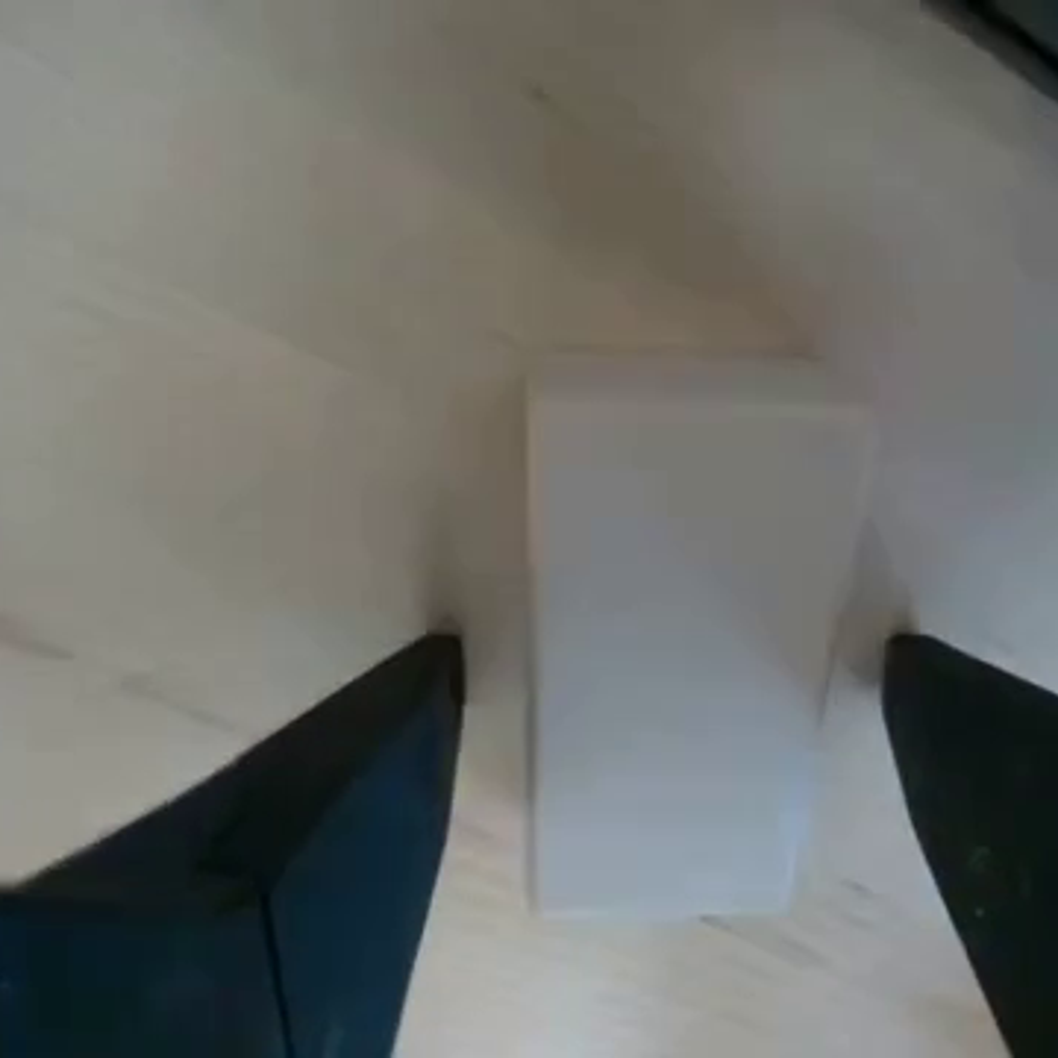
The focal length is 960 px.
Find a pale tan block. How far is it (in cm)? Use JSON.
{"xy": [697, 636], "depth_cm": 9.8}
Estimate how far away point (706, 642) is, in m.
0.10
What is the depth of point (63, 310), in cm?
8.6
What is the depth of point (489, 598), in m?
0.10
